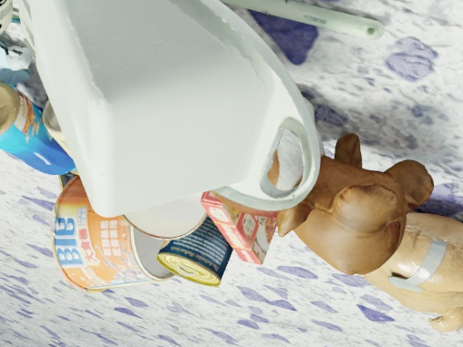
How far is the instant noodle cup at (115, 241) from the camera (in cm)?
100.2
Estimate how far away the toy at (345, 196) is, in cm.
69.3
